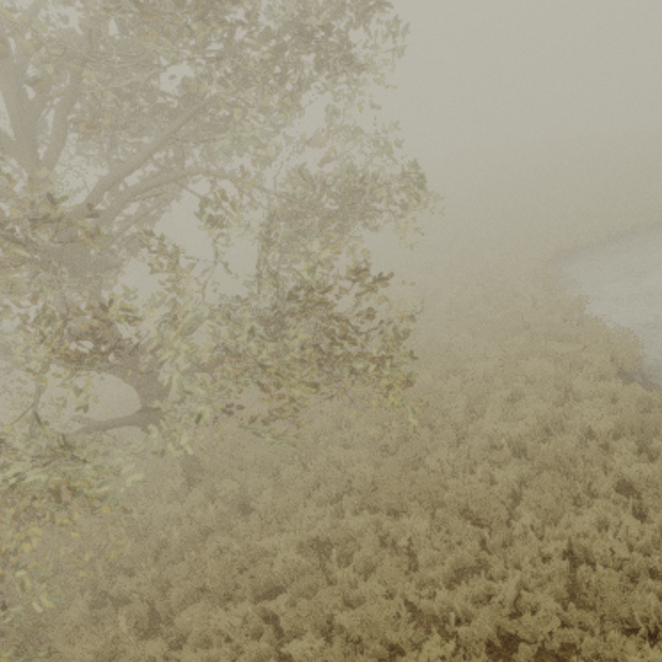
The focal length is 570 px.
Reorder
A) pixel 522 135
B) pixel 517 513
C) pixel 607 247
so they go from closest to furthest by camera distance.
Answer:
pixel 517 513, pixel 607 247, pixel 522 135

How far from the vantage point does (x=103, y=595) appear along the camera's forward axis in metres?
9.98

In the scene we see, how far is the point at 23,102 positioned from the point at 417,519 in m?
9.10

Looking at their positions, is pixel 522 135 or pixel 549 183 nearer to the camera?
pixel 549 183

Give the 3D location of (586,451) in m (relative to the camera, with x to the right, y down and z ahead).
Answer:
(4.25, 1.99, 8.72)

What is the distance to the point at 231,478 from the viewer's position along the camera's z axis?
1206 cm

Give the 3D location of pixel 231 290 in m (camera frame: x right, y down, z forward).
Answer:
(-4.19, -1.63, 26.92)

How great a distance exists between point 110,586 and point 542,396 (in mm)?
8672

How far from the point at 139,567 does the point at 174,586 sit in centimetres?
70

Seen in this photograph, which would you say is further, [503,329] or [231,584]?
[503,329]

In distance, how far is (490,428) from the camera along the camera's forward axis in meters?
10.0

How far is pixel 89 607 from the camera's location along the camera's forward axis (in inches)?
385

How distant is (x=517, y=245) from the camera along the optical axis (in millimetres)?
21540

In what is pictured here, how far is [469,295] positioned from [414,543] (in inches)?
401

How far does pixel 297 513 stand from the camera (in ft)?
32.7

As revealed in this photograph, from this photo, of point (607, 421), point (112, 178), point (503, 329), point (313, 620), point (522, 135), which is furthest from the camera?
point (522, 135)

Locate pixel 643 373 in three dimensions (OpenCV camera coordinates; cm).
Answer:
(669, 89, 1124)

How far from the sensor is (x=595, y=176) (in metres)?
29.5

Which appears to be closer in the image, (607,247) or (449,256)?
(607,247)

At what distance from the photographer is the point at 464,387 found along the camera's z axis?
510 inches

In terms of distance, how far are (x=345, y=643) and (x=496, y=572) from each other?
7.38 feet
